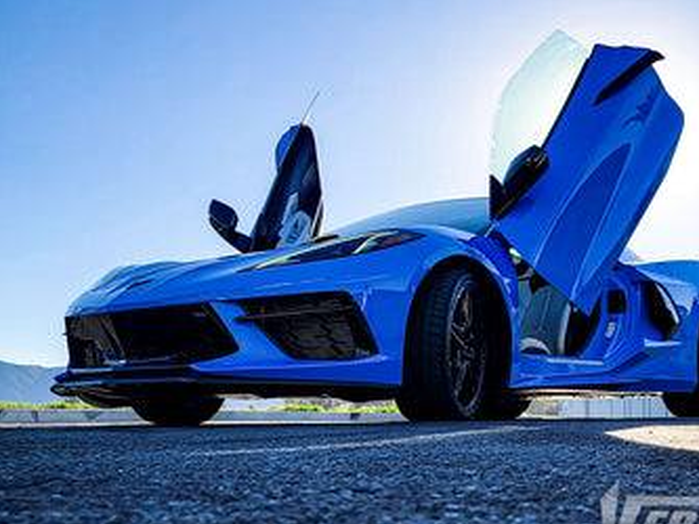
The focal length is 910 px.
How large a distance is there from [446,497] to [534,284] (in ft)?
14.2

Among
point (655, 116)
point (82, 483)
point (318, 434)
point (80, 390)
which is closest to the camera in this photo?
point (82, 483)

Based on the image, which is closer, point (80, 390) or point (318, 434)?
point (318, 434)

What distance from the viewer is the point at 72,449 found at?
307cm

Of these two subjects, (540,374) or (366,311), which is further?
(540,374)

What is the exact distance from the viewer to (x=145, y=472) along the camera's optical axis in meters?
2.27

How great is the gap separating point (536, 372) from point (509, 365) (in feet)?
1.20

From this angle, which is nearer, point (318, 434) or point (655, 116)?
point (318, 434)

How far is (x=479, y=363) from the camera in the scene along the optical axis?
200 inches

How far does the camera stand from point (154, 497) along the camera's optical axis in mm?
1838

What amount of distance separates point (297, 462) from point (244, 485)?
19.1 inches

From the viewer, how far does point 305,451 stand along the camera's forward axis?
281 centimetres

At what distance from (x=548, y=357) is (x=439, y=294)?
1.31 metres

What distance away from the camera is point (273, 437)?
3696 mm

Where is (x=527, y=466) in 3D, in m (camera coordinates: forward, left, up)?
(2.30, -0.46, -0.52)

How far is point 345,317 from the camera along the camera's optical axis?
4.37 m

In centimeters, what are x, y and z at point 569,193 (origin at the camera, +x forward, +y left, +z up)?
(562, -138, 43)

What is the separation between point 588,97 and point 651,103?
55cm

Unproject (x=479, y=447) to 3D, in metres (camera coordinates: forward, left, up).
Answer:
(2.86, -0.41, -0.59)

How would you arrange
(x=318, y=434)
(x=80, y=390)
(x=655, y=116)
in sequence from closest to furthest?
1. (x=318, y=434)
2. (x=80, y=390)
3. (x=655, y=116)

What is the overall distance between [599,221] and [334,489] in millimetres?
4288

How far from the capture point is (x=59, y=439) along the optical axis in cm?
368

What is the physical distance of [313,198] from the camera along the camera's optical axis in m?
6.48
